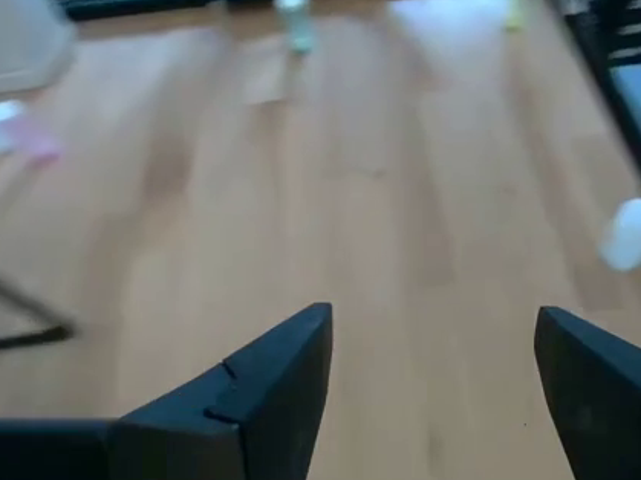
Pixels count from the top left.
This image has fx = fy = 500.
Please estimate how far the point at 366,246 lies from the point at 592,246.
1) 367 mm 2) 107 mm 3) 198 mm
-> 3
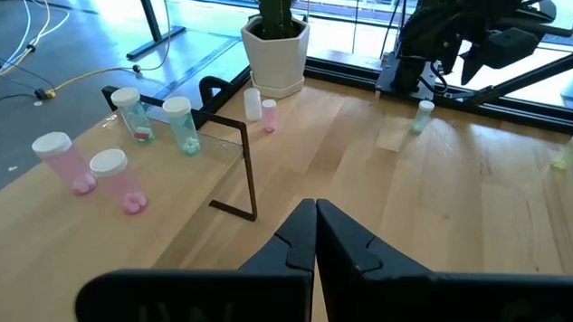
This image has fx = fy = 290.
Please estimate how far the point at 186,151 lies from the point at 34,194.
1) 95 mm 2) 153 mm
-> 2
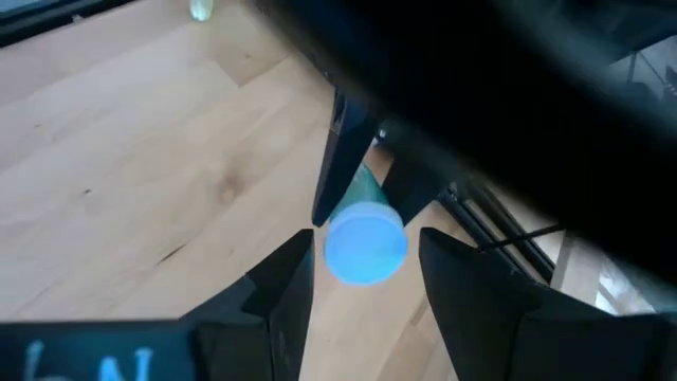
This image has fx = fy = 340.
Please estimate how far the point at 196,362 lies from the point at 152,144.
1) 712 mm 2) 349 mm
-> 2
